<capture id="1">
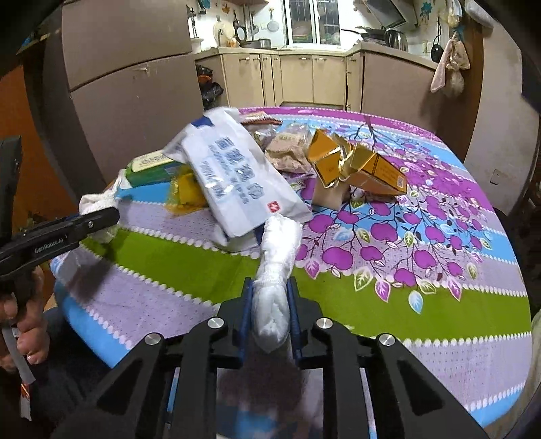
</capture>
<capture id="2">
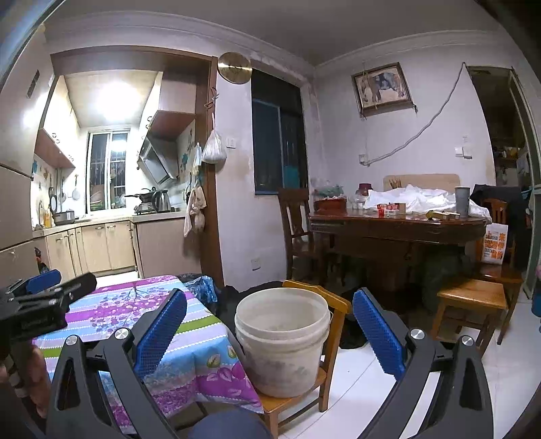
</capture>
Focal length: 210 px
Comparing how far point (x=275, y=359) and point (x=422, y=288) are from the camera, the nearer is point (x=275, y=359).
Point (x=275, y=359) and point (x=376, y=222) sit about 610mm from each other.
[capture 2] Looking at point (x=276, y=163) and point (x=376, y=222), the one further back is point (x=276, y=163).
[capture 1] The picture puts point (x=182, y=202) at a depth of 208mm.
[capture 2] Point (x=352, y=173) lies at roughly 1974mm from the camera.
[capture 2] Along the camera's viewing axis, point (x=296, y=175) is 2186mm out.
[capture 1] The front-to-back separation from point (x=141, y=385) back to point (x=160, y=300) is 98mm.
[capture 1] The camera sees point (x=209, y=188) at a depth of 150mm.
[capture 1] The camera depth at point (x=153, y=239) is 184mm.
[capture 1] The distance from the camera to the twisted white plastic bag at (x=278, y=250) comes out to 121mm.
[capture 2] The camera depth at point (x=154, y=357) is 76mm.
